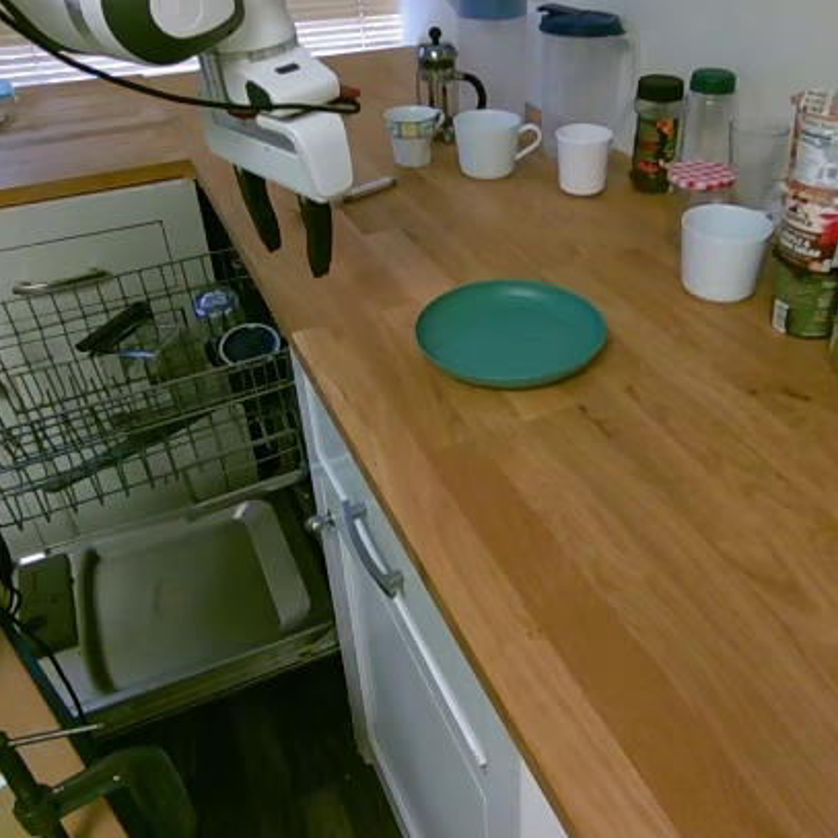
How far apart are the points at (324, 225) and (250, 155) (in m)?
0.094
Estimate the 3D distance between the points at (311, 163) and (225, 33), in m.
0.116
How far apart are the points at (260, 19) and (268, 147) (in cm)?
10.9
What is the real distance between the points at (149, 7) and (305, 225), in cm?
23.2
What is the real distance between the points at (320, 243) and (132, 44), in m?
0.240
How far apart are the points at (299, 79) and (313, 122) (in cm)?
3.6
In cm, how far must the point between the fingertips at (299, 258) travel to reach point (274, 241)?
4.1
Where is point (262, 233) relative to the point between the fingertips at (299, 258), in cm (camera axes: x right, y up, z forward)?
-4.0, 2.6, 0.7
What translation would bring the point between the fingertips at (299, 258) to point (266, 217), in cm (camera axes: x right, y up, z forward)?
-3.4, 4.2, 0.1
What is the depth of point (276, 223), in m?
0.827
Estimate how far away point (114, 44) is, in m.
0.579
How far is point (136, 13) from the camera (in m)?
0.561
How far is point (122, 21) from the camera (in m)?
0.561
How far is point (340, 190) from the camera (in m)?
0.699
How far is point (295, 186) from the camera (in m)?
0.711
